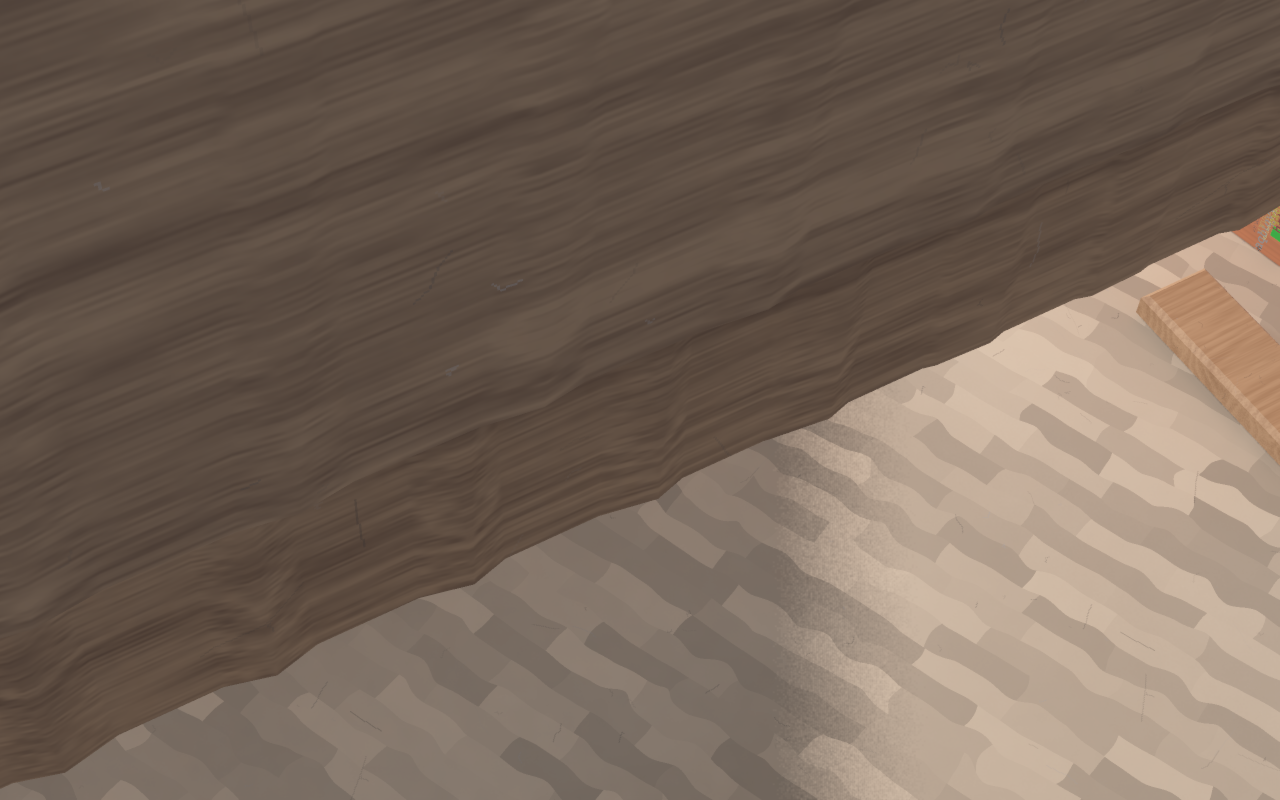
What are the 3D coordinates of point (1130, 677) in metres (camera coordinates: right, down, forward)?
(0.157, 0.089, 0.691)

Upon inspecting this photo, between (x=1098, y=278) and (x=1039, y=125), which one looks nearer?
(x=1039, y=125)

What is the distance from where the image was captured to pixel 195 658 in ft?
1.670

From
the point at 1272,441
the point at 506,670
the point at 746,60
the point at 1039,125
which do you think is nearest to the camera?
the point at 746,60

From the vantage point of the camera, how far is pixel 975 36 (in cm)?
43.1

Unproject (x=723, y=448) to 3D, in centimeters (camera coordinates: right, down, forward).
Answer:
(2.2, 1.3, 57.0)

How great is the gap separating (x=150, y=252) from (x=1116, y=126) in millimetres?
231

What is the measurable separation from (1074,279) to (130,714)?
0.927 feet

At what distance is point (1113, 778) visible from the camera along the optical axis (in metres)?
0.668

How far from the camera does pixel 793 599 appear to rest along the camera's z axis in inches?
27.71

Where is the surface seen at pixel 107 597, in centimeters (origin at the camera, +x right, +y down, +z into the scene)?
(-11.7, 4.3, 47.2)

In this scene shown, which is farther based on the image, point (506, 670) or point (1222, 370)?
point (1222, 370)

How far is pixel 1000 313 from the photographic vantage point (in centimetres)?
59.4

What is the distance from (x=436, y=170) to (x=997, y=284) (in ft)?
0.803

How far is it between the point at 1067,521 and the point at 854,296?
21.5 centimetres

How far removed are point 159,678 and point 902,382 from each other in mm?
336

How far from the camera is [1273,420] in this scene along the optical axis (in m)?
0.743

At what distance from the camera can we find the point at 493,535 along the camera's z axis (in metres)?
0.538

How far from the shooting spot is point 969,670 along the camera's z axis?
69.0cm

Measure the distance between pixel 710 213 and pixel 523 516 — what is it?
0.140 m

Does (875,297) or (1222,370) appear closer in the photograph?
(875,297)

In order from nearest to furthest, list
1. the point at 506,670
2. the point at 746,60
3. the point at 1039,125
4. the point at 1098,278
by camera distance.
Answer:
the point at 746,60
the point at 1039,125
the point at 1098,278
the point at 506,670

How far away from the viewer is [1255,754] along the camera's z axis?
67.5cm
